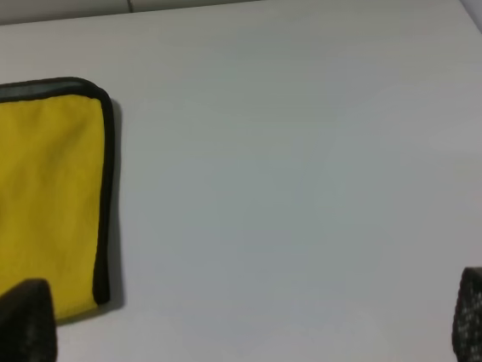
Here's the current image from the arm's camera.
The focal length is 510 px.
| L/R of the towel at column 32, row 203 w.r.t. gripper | left |
